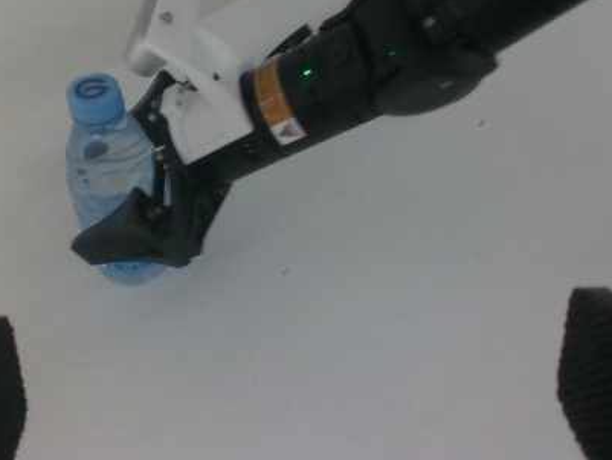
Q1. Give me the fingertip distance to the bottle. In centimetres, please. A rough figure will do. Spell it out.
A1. thirty-two centimetres

